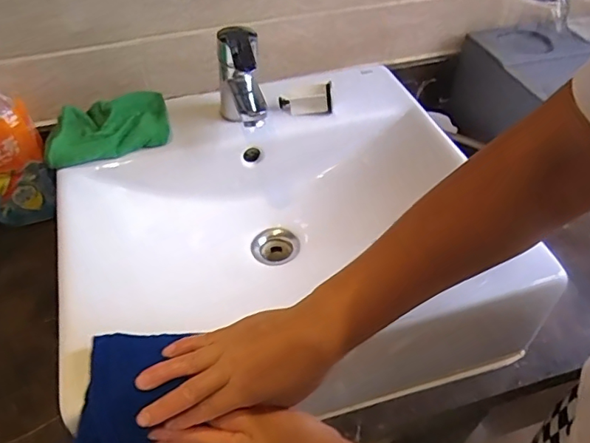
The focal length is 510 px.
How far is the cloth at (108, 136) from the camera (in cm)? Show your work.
Edges: (45, 144), (169, 117)
Physical size ≈ 15.6 cm
Apparent size = √((169 − 45)² + (144 − 117)²) = 127 px
Depth = focal length × physical size ÷ apparent size = 510 × 15.6 ÷ 127 = 62.6 cm
